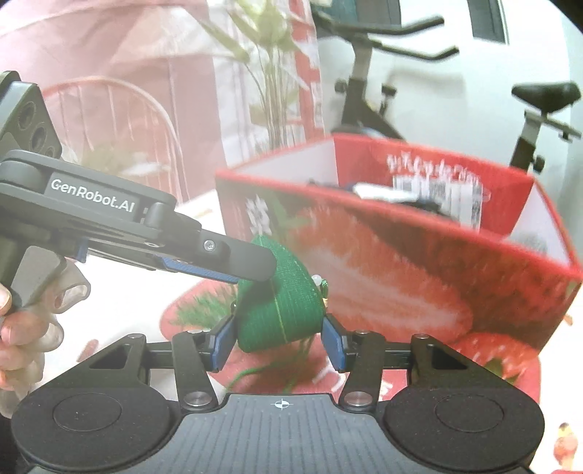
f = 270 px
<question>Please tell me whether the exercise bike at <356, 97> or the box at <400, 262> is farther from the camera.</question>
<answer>The exercise bike, I'd say.</answer>
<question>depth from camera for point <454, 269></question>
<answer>Estimated at 133 mm.</answer>
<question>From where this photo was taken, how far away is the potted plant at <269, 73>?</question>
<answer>Approximately 586 mm.</answer>
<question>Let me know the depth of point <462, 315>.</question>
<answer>Somewhere near 141 mm.</answer>
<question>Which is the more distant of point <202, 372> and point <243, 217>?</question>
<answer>point <243, 217></answer>
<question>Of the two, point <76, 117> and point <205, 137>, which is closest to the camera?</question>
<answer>The closer one is point <76, 117>.</answer>
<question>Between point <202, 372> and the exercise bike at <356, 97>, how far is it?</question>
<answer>My estimate is 950 mm.</answer>
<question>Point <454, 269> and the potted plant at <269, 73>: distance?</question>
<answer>Around 666 mm.</answer>
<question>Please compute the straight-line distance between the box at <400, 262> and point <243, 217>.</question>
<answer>roughly 149 mm</answer>
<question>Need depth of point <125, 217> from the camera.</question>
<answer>Roughly 86 mm.</answer>
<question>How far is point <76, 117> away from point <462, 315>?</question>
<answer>Best guess: 550 mm.</answer>
